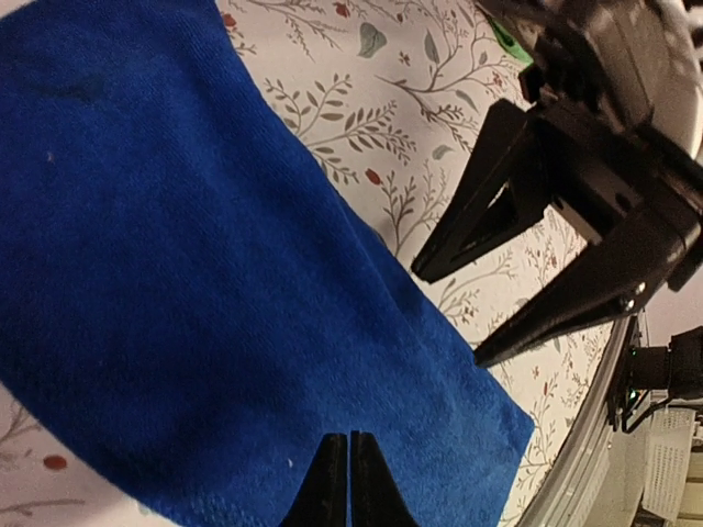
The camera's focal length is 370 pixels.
The cloth located at (221, 276): how do the jaws need to move on all three axes to get there? I need it in inches.
1.6 left; 1.2 up; 1.6 forward

